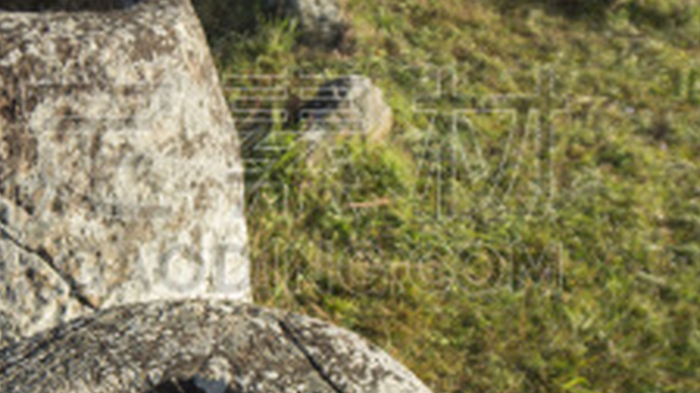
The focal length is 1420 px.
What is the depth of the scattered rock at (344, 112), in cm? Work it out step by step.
Edge pixels: (296, 117), (392, 117)
Real size: about 35.7 cm
Size in the image = 392 - 296 = 96 px
Depth = focal length * real size / size in the image = 1420 * 35.7 / 96 = 528.1 cm
